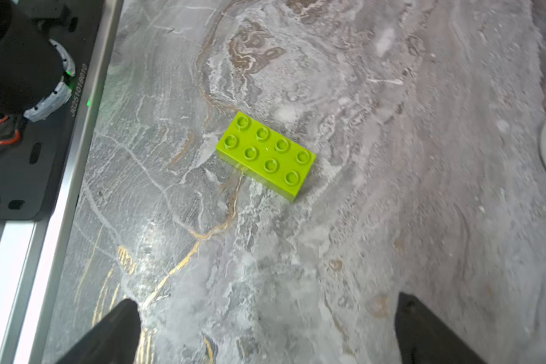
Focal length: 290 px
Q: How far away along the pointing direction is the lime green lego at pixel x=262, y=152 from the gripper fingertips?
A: Looks like 112 millimeters.
